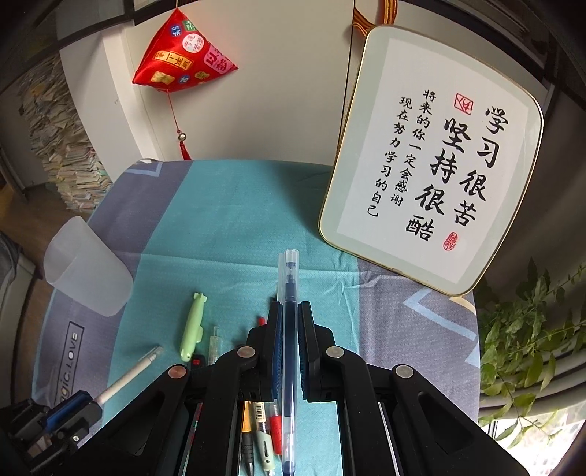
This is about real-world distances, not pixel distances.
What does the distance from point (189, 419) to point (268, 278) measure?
173mm

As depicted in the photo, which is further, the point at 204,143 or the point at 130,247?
the point at 204,143

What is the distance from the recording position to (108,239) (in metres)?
0.250

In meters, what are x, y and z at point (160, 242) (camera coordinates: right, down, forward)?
(-0.162, -0.009, 0.247)

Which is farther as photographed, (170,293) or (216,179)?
(216,179)

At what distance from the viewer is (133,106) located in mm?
405

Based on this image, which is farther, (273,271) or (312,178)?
(312,178)

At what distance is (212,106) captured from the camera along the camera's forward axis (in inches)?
17.38

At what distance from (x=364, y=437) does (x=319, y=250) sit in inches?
8.16

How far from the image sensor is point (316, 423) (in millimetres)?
151

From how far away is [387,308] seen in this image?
0.675 ft

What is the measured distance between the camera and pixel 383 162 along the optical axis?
0.182m

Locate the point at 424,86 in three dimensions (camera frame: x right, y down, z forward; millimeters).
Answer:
(115, -141, 131)

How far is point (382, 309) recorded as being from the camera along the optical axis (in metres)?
0.206

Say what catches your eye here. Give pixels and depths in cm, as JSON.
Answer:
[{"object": "framed calligraphy plaque", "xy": [432, 175], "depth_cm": 16.7}]

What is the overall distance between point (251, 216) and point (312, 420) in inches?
9.07

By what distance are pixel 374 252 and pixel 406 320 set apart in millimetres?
80

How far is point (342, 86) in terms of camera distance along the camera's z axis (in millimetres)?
369
